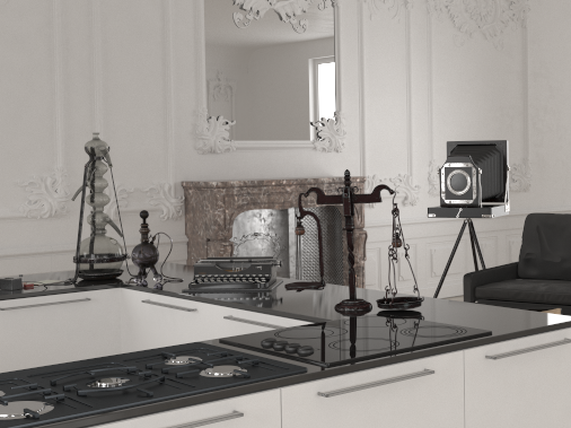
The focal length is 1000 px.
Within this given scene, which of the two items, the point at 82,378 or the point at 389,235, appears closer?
the point at 82,378

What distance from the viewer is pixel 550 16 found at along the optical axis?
1060 centimetres

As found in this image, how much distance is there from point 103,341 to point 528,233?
3979 millimetres

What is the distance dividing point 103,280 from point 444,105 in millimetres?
5818

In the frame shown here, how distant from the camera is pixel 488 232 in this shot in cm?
1009

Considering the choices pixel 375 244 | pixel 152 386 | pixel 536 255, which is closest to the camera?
pixel 152 386

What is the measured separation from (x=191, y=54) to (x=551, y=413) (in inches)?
217

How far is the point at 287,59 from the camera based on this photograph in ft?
28.0

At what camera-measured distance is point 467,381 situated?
2.79 metres

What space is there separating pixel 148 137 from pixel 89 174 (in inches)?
131

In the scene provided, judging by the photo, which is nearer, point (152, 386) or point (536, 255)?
point (152, 386)

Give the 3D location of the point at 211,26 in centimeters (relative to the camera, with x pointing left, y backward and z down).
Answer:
(59, -807, -150)

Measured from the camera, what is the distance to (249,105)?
832 centimetres

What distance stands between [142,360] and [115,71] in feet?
17.0

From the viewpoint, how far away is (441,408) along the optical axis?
2.73m

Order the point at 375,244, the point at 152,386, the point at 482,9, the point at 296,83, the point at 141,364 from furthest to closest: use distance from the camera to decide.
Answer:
the point at 482,9 → the point at 375,244 → the point at 296,83 → the point at 141,364 → the point at 152,386

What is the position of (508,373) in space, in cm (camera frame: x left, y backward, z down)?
(-65, -289, 47)

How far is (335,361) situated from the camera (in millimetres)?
2555

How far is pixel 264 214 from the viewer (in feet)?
28.1

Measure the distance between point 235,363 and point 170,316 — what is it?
1497 millimetres

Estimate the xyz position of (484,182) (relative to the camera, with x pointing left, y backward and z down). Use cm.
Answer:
(-153, -754, -24)

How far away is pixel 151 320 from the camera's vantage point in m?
4.20

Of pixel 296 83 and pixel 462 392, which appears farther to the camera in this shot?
pixel 296 83
